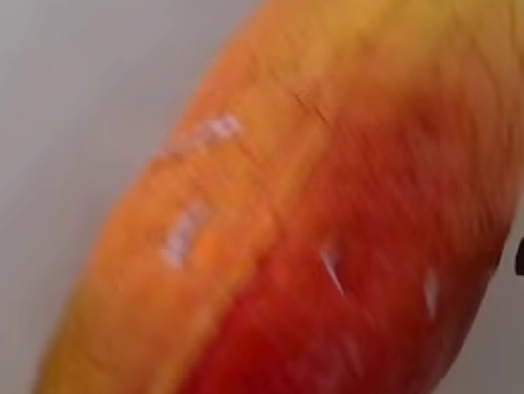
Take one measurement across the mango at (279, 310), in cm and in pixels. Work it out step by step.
True span ≈ 4.1 cm
Edges: (101, 229), (437, 382)
Span in the image = √((437 - 101)² + (382 - 229)²) = 369 px
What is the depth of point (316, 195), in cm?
8.2
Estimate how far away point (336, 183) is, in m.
0.08
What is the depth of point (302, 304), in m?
0.08
